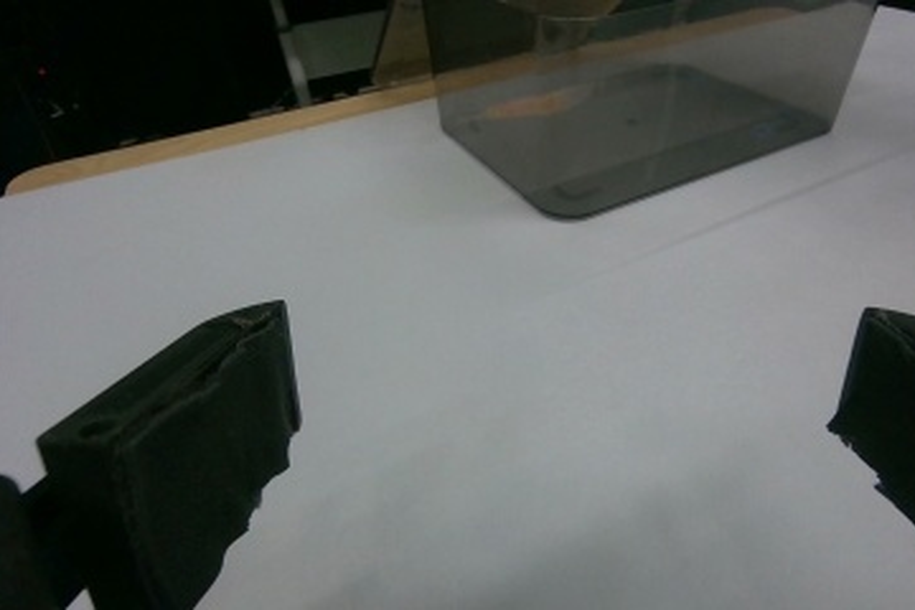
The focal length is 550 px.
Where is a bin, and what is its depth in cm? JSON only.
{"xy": [639, 108], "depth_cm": 26.8}
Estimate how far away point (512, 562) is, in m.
0.159
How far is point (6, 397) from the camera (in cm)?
21.5
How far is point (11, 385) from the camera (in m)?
0.219
